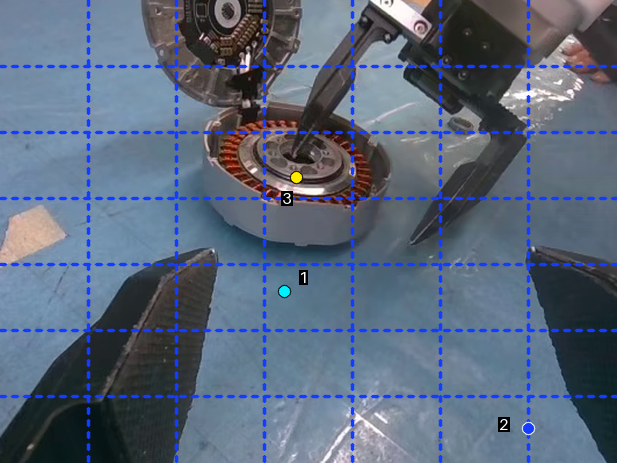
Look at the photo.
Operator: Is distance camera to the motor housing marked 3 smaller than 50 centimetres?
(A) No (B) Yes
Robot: B
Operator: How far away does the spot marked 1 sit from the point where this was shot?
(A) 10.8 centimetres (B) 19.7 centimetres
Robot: B
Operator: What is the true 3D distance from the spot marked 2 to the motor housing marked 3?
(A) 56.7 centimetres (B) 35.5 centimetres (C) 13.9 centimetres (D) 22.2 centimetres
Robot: C
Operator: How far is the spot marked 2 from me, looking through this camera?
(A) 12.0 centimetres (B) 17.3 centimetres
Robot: B
